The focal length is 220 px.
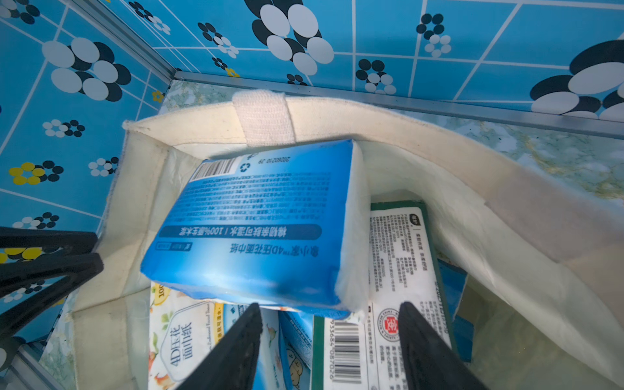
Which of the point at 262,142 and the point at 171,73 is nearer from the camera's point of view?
the point at 262,142

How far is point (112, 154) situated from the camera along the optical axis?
0.568 meters

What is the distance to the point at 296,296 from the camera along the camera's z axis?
0.100m

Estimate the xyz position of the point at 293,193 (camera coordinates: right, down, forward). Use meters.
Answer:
(-0.017, 0.002, 0.125)

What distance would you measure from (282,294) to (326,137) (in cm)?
9.3

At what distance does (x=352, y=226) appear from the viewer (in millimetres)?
112

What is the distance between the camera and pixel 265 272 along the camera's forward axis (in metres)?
0.107

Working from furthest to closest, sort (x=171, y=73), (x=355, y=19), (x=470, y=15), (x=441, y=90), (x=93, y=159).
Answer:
(x=171, y=73), (x=93, y=159), (x=441, y=90), (x=355, y=19), (x=470, y=15)

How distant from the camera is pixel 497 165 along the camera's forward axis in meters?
0.105

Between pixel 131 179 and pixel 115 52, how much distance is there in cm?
62.5

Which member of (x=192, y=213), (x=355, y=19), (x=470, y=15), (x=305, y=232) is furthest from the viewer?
(x=355, y=19)

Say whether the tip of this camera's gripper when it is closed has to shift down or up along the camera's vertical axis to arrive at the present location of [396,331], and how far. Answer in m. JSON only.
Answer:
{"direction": "down", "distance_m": 0.033}

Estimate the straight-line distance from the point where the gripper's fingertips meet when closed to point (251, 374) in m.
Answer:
0.036

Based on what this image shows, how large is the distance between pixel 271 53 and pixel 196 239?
1.419 feet

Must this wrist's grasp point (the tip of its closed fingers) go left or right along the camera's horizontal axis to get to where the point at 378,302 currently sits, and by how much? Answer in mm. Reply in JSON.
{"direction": "right", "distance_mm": 36}

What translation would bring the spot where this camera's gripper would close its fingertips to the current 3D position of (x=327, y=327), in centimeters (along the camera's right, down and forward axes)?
(0.1, 3.6, 5.3)

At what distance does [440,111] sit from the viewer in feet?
1.319

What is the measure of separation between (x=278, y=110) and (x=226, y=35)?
0.432 m

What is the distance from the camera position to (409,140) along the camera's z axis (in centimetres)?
12.3

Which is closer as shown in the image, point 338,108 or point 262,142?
point 338,108

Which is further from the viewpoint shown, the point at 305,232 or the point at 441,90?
the point at 441,90

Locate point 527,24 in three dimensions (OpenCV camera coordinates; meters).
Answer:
(0.252, -0.194, 0.271)

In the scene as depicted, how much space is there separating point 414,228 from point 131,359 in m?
0.248

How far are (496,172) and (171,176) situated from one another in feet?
0.725

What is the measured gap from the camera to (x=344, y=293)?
9.9 centimetres

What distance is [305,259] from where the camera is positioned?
0.341 feet

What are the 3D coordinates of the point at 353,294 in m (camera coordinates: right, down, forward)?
(0.015, 0.048, 0.108)
